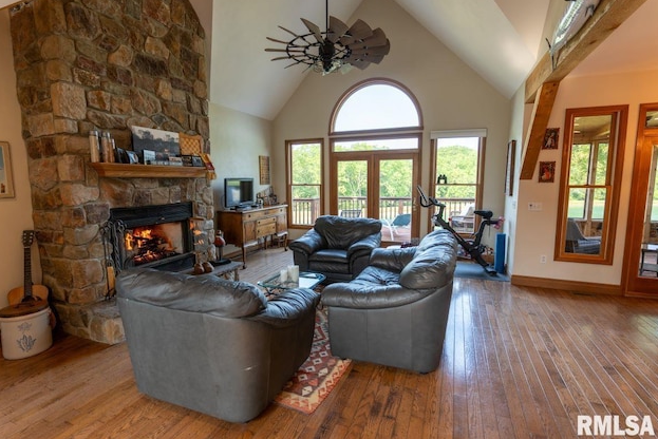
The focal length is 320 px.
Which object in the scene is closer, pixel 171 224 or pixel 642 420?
pixel 642 420

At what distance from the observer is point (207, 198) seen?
4666mm

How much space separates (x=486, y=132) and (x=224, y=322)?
18.9 ft

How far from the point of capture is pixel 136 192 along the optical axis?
356cm

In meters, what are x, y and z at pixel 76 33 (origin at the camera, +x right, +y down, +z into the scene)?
(-2.33, -1.72, 2.92)

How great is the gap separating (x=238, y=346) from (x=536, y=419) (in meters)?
1.90

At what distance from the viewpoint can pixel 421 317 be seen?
2.34 m

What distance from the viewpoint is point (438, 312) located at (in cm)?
237

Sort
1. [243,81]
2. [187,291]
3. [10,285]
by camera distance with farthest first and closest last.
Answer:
[243,81] → [10,285] → [187,291]

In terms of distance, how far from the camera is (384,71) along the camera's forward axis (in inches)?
250

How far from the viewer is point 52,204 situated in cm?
301

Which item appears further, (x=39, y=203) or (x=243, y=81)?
(x=243, y=81)

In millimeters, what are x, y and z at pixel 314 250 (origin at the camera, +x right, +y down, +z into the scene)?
(-212, 441, 4526)

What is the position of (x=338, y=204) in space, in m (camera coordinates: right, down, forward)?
(0.21, -0.34, 7.16)

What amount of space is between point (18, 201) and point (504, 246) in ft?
20.3

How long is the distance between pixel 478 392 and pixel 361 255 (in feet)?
7.09

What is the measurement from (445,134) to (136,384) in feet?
19.4

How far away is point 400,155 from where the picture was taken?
6.53 meters

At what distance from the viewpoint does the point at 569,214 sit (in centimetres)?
434

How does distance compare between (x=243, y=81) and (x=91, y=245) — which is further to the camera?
(x=243, y=81)

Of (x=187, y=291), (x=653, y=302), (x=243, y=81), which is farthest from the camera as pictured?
(x=243, y=81)

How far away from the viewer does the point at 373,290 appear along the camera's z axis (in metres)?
2.48

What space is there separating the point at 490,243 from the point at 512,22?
12.7 feet
